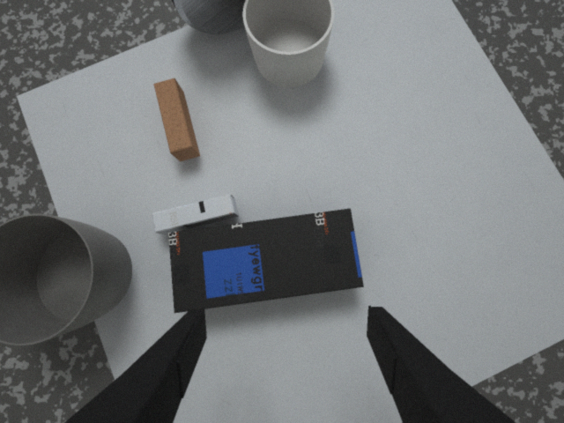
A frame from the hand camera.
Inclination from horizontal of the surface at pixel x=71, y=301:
0°
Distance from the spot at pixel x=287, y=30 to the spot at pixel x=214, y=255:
19.5 cm
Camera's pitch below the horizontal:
81°
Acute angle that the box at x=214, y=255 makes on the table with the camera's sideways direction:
7°
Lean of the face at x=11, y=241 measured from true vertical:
3°
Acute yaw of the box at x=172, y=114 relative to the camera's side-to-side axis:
74°
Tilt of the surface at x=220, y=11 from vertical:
0°
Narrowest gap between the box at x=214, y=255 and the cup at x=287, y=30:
11.0 cm
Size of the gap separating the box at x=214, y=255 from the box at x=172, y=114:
6.0 cm
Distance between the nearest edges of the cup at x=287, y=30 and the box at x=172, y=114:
6.4 cm
